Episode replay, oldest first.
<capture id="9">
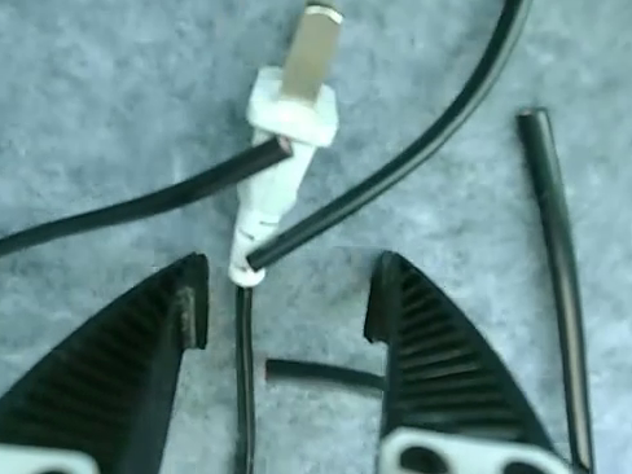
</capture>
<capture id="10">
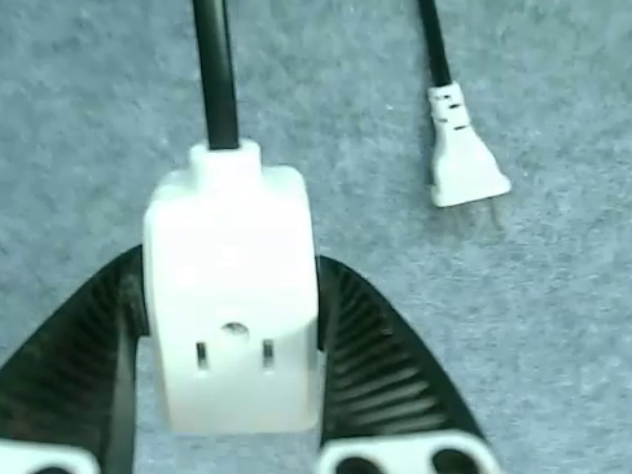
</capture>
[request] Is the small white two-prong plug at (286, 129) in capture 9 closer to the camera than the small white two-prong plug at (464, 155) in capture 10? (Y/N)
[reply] Y
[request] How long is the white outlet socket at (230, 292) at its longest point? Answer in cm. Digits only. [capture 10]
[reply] 5.8
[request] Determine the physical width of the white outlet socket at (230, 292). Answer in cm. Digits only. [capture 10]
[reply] 3.2
